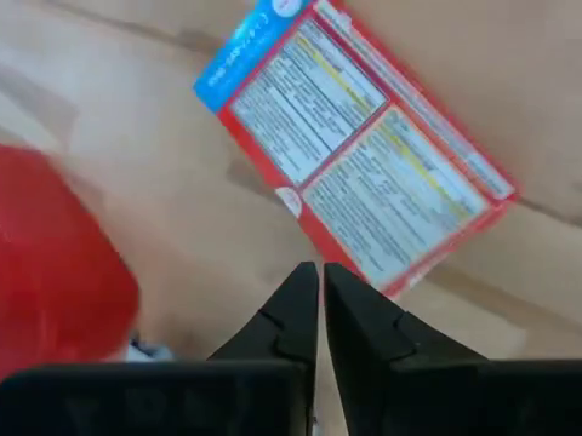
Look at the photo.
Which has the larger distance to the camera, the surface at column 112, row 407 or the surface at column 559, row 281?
The surface at column 559, row 281
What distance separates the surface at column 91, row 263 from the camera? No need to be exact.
231 millimeters
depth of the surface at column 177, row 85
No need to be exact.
229 millimeters
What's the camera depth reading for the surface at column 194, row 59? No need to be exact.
223 millimeters
